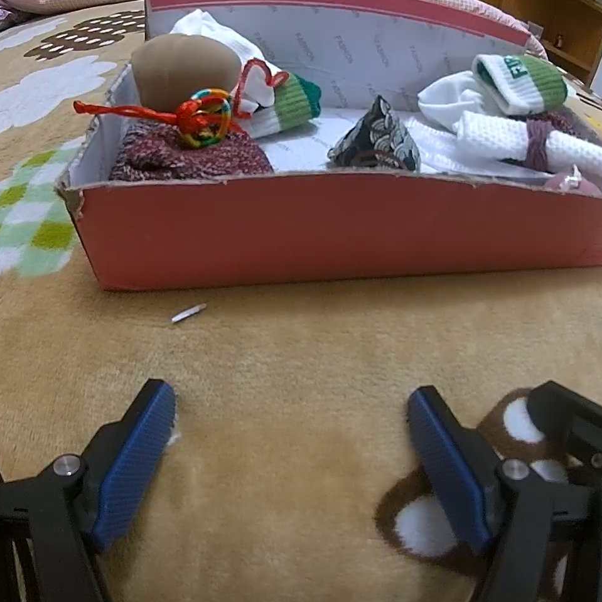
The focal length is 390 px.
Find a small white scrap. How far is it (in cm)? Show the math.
Position in the image: (186, 313)
Edge pixels: (170, 322), (205, 304)
Size in the image = sqrt((205 - 170)^2 + (322 - 304)^2) = 39 px
Real size: about 1.4 cm
Depth = focal length * real size / size in the image = 390 * 1.4 / 39 = 14.0 cm
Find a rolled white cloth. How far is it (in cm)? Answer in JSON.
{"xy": [549, 145], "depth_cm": 16.4}
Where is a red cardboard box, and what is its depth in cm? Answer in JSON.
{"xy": [354, 236], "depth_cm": 12.7}
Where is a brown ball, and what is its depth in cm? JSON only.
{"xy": [180, 70], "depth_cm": 13.8}
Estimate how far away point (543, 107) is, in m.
0.180
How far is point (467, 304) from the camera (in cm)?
14.1
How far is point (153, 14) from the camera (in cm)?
18.0
